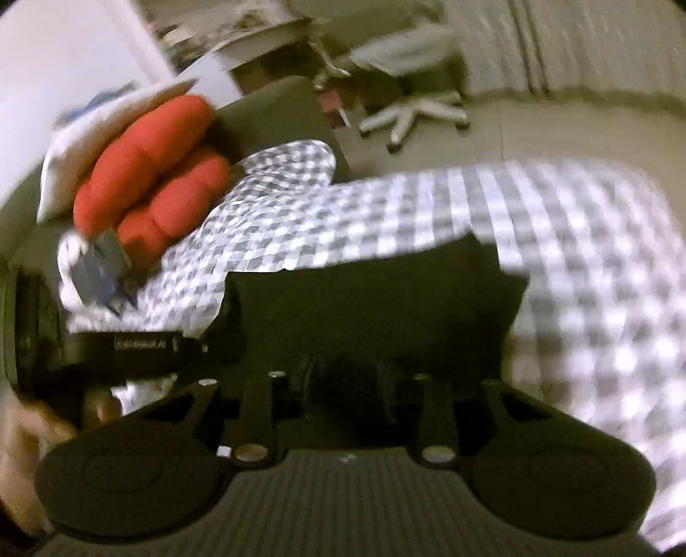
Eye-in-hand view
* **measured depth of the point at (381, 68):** 96.6 cm
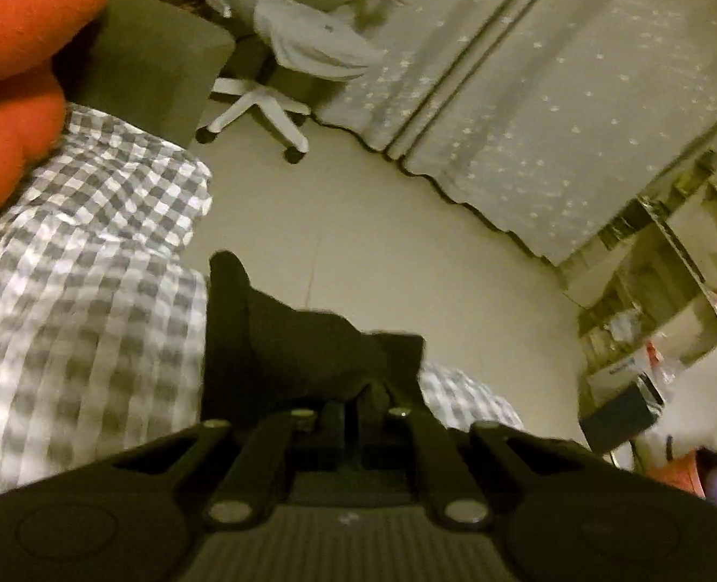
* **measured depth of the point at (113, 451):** 21.9 cm
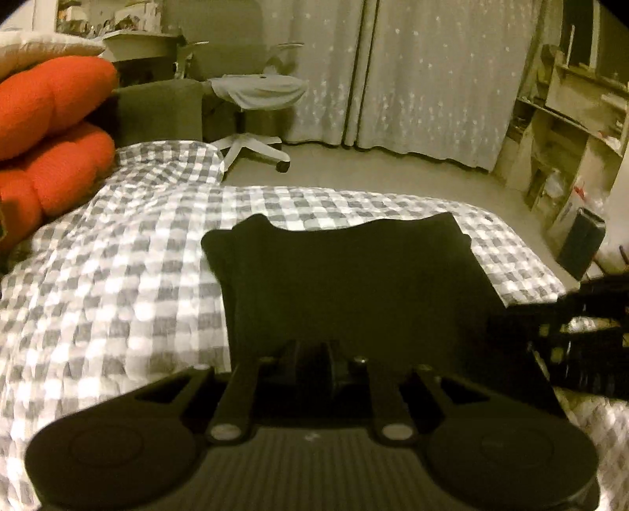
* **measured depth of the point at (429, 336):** 19.9 cm
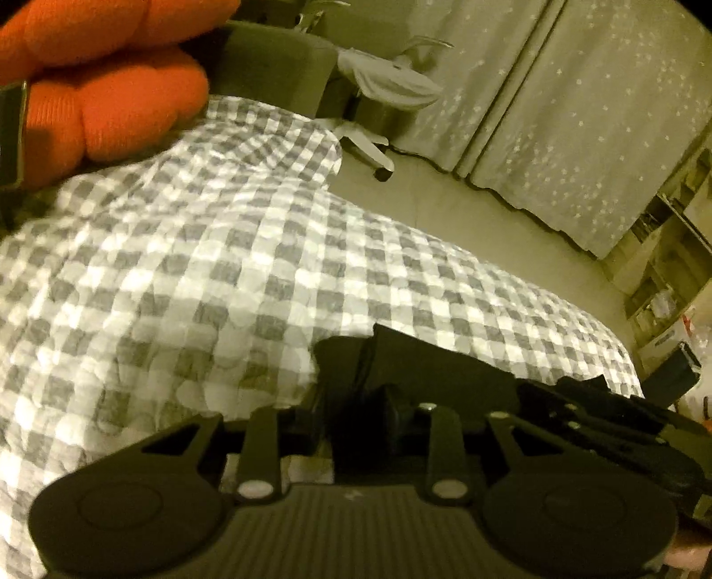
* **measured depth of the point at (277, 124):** 41.1 cm
